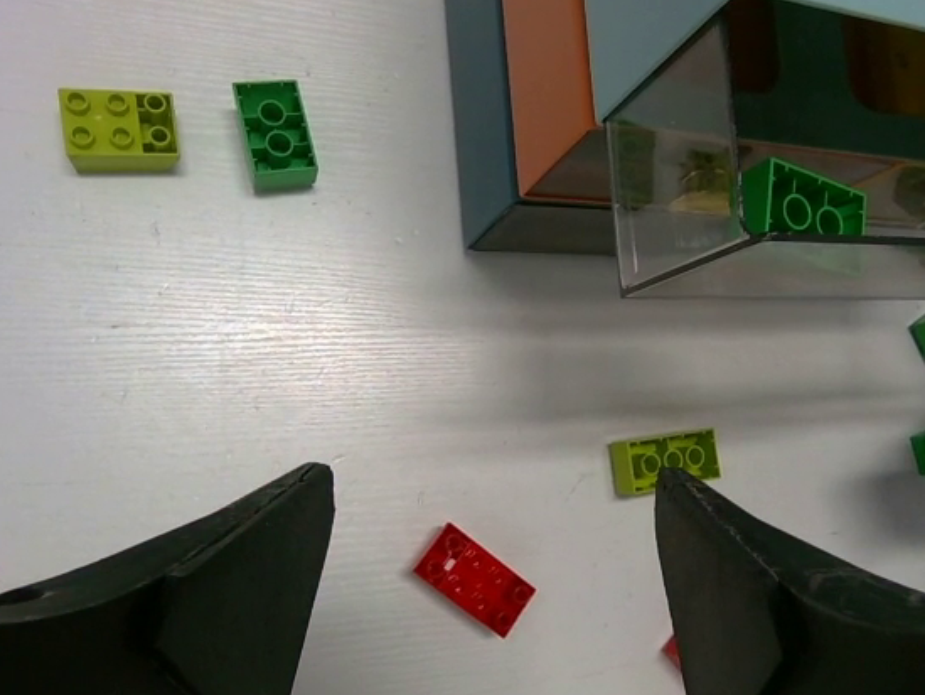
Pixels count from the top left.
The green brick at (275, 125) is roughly 3.2 cm across.
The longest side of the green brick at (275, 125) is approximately 5.2 cm.
